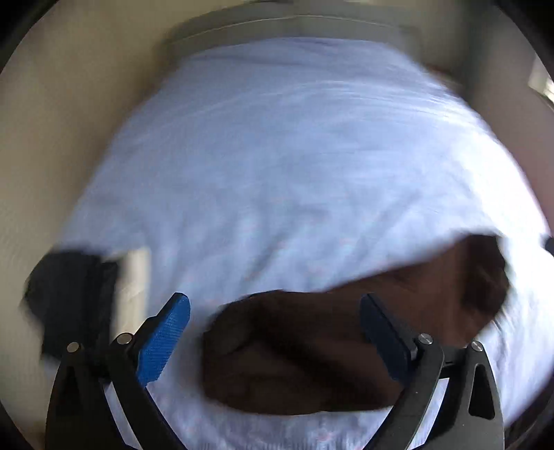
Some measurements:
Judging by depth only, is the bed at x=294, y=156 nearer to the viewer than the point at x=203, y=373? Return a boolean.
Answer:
False
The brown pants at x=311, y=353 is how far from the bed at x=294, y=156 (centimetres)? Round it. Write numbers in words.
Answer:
Thirty-six centimetres
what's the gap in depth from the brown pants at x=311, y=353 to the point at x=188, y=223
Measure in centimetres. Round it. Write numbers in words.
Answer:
Fourteen centimetres
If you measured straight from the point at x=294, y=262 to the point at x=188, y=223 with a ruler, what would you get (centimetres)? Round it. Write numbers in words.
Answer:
Twenty centimetres
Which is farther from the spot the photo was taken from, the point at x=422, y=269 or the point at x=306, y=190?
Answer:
The point at x=306, y=190
